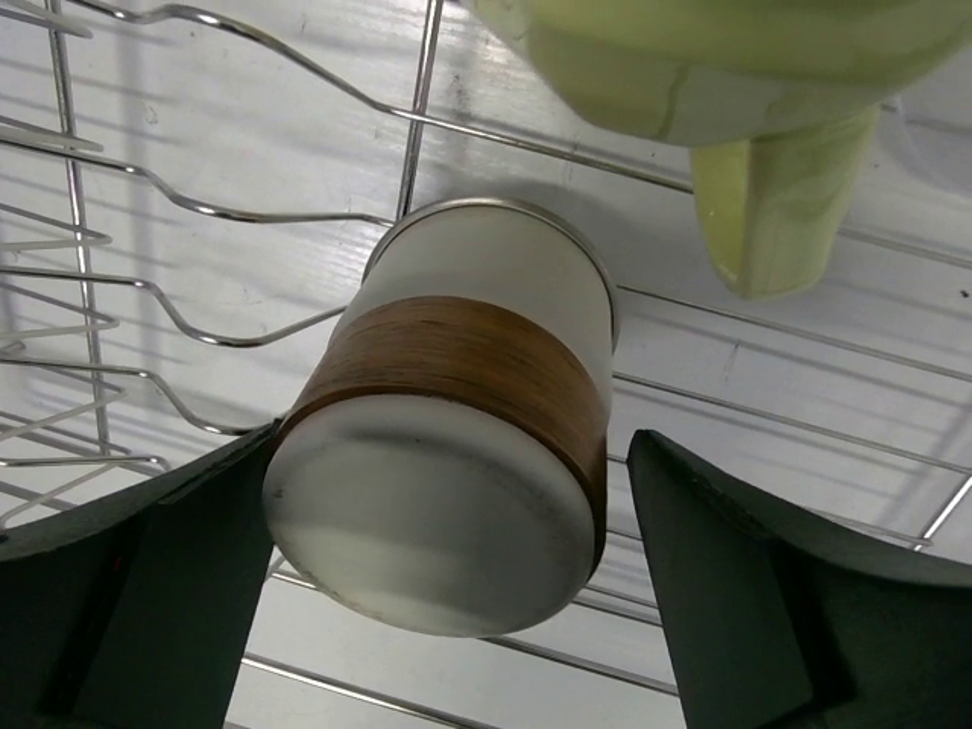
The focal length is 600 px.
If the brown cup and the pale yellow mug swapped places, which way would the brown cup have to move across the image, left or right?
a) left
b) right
b)
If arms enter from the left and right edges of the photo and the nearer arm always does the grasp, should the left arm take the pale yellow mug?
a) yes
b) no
b)
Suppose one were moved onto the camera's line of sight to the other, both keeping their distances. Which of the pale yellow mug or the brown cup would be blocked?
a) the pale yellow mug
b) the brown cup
b)
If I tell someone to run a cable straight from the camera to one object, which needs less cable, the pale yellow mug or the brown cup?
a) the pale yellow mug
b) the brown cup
a)
